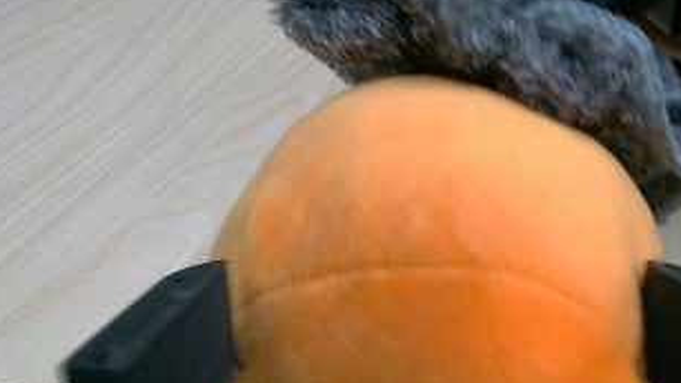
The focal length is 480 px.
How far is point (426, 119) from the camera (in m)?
0.097
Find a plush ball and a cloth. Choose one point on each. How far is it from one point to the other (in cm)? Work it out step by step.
Plush ball: at (437, 246), depth ≈ 7.8 cm
Cloth: at (519, 38), depth ≈ 11.3 cm
Offset in the image plane ≈ 5.4 cm
Depth offset = 11.3 - 7.8 = 3.5 cm
Distance = √(offset in the image plane² + depth offset²) = √(5.4² + 3.5²) = 6.4 cm
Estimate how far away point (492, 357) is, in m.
0.074
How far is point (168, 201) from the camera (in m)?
0.221
